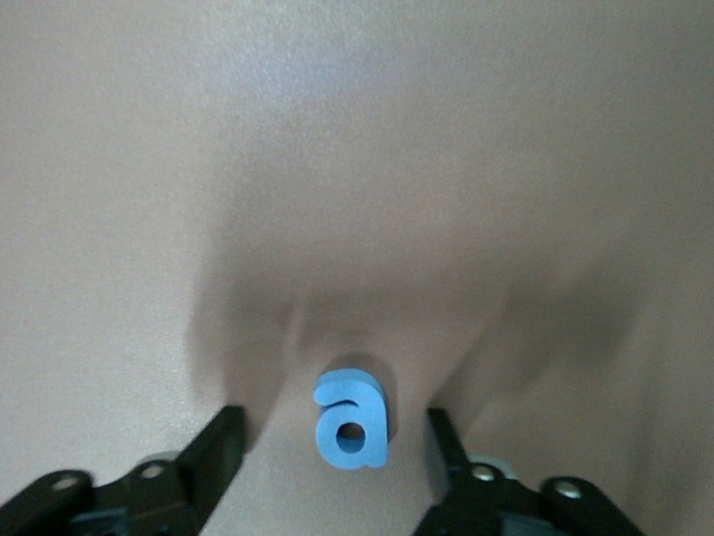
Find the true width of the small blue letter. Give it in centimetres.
Around 2.2 cm
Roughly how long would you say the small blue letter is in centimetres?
Around 3.3 cm
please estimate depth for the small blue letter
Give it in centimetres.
Around 14.6 cm
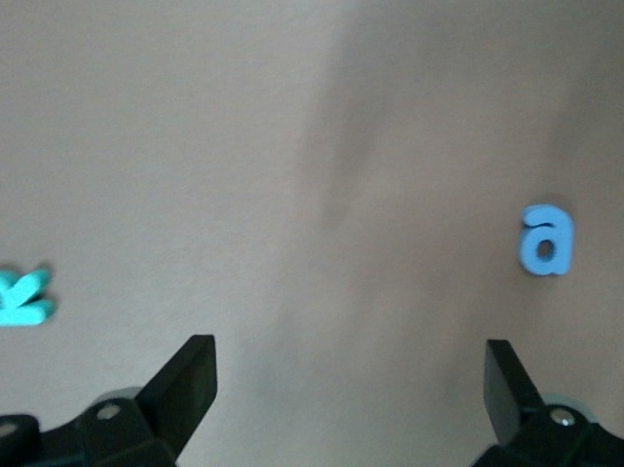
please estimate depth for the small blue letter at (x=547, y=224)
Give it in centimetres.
Around 21.3 cm
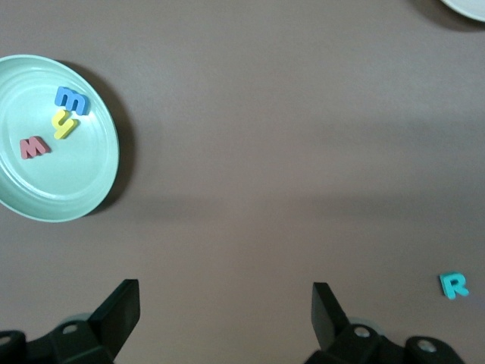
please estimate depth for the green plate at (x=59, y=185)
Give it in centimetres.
Around 38.2 cm
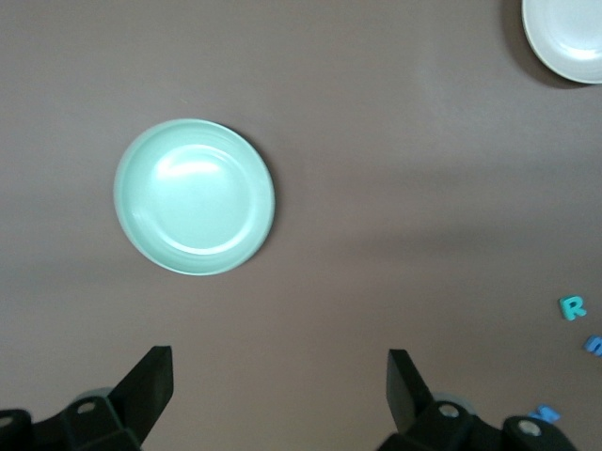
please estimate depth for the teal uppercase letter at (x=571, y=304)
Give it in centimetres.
Around 51.9 cm
